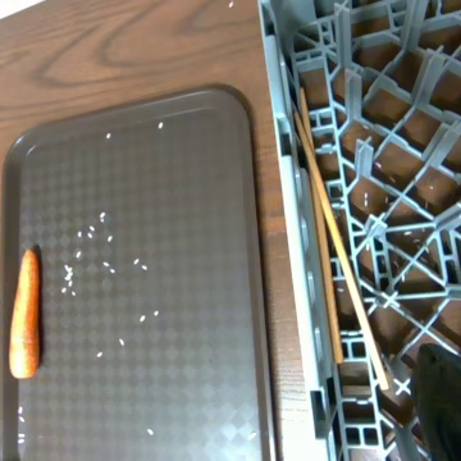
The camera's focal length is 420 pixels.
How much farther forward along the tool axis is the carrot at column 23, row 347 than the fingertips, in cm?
27.4
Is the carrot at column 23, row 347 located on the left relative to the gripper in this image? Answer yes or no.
Yes
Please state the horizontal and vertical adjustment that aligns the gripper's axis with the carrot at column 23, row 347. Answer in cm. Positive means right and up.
-19.0, -22.7
